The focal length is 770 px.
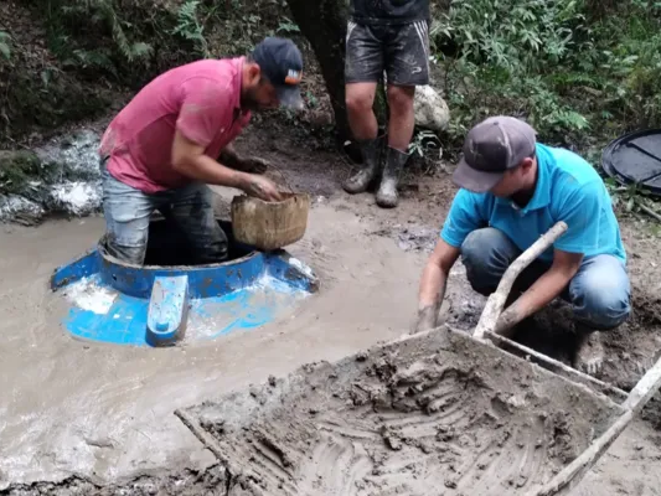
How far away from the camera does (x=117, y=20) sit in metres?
5.47

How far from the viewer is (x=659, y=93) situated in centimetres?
597

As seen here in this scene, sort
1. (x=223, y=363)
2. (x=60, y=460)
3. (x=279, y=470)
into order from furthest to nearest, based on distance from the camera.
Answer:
(x=223, y=363) → (x=60, y=460) → (x=279, y=470)

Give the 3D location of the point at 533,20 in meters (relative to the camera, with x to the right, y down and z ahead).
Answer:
(1.79, -2.00, 6.85)

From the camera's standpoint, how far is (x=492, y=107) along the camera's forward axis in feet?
19.7

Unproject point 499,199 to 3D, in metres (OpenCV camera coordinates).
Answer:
(0.66, -0.19, 3.03)

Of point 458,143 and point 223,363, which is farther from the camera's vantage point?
point 458,143

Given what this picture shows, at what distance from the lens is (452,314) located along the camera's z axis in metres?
3.73

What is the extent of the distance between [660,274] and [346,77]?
2.12 m

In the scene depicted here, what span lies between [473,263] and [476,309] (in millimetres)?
678

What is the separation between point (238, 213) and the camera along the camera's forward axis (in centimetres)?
362

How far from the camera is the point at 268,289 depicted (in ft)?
12.1

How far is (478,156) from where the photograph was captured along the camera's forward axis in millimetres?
2633

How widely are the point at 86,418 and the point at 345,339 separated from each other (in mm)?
1150

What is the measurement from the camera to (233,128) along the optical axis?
360 cm

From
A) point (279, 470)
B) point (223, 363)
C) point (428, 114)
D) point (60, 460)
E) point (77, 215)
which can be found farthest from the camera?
point (428, 114)

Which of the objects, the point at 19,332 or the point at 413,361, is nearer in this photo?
the point at 413,361

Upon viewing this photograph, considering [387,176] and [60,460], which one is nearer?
[60,460]

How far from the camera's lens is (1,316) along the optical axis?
11.6 feet

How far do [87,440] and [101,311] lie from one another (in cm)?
84

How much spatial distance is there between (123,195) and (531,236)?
1.84 meters

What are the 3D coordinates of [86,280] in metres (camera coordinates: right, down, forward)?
(-1.16, 0.16, 3.65)

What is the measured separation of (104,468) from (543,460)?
1457 mm
